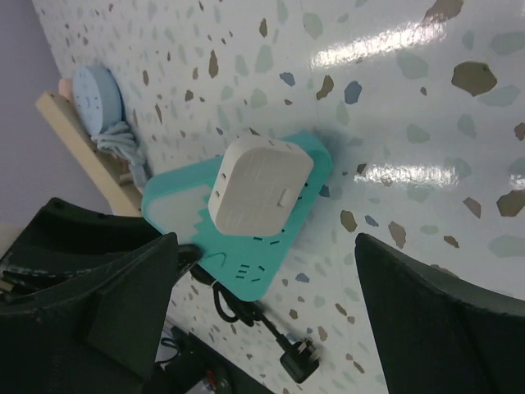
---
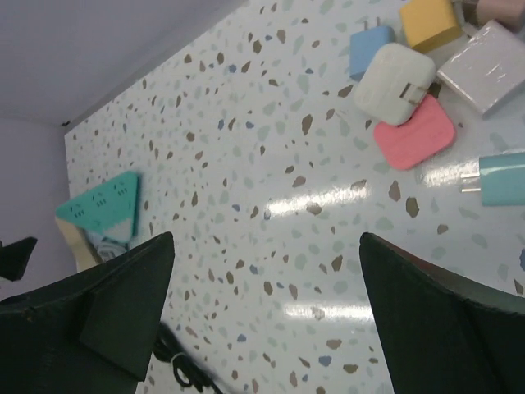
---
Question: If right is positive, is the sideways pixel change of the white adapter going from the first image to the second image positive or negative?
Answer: positive

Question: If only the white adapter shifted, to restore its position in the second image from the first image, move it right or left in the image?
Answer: right

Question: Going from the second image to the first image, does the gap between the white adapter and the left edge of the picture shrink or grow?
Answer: shrink

